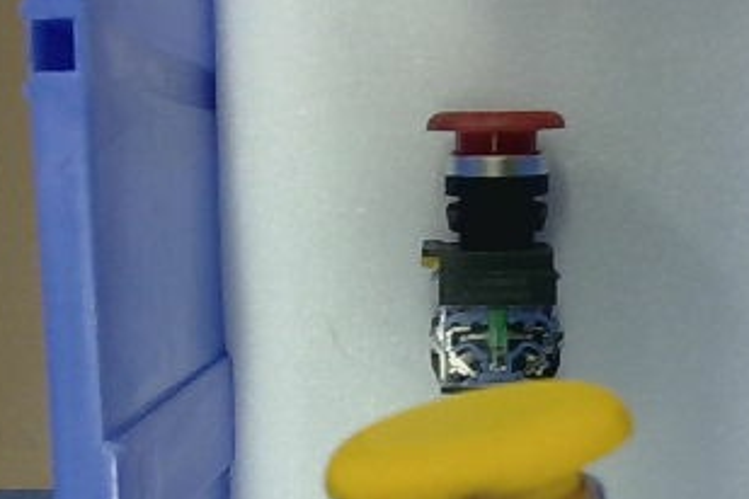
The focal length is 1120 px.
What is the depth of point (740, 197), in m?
0.336
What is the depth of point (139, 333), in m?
0.259
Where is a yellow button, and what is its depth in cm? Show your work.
Pixel: (476, 463)
Edge pixels: (331, 493), (626, 434)
Span in pixels = √((626 - 331)² + (493 - 434)²) = 301 px
Real span ≈ 4.1 cm
Depth = focal length · real span / span in pixels = 1120 · 4.1 / 301 = 15.3 cm
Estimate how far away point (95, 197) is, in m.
0.231
